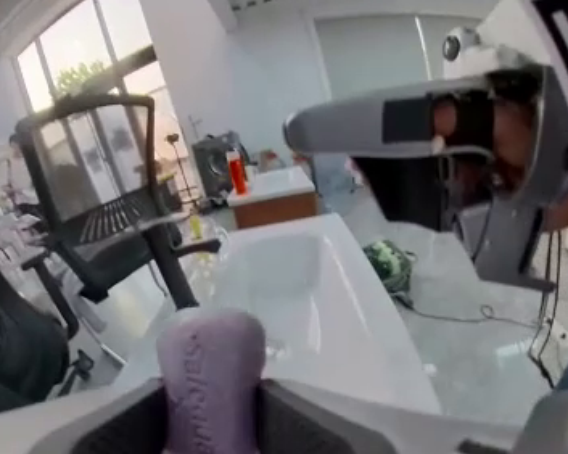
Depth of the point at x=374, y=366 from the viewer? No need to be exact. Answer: About 1 ft from the camera.
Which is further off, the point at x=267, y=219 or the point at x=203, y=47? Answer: Probably the point at x=203, y=47.
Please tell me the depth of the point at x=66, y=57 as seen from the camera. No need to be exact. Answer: Roughly 10 ft from the viewpoint.
